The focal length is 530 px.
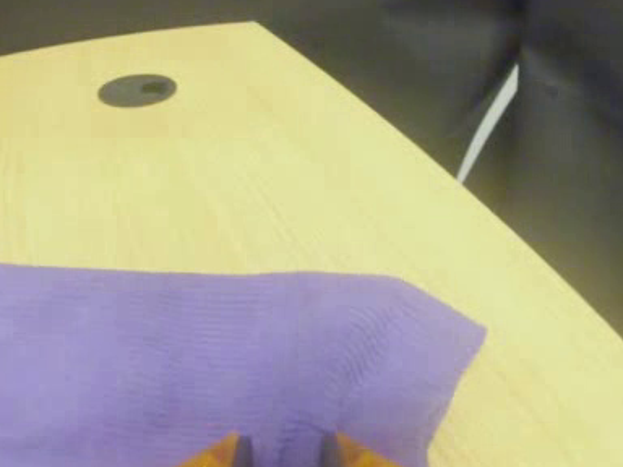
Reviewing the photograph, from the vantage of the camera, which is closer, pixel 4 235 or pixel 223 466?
pixel 223 466

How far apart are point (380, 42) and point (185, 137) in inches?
12.02

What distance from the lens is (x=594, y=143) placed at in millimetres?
489

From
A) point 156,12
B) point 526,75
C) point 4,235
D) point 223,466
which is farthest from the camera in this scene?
point 526,75

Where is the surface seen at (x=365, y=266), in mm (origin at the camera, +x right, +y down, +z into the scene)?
(24, 17, 228)

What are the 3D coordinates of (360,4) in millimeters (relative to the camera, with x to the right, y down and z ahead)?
(52, -258, 470)

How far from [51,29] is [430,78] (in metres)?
0.394

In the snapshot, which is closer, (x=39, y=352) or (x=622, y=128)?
(x=39, y=352)

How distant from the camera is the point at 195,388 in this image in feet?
0.515

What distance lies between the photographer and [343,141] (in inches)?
12.17

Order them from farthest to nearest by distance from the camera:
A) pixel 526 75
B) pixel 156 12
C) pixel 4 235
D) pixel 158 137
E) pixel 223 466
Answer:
pixel 526 75 → pixel 156 12 → pixel 158 137 → pixel 4 235 → pixel 223 466

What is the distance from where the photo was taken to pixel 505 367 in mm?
191

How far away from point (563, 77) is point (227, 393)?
0.516 metres

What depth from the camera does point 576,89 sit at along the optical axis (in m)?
0.489

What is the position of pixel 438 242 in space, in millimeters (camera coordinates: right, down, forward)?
(62, 5, 246)

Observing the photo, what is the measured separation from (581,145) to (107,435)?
533mm

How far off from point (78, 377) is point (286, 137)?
0.202 meters

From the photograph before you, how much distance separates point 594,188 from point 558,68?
15.1 cm

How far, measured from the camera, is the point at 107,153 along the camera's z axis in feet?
0.898

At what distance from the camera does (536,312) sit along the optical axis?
0.217 m

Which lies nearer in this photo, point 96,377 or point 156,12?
point 96,377

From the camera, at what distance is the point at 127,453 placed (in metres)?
0.139

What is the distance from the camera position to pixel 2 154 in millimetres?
264
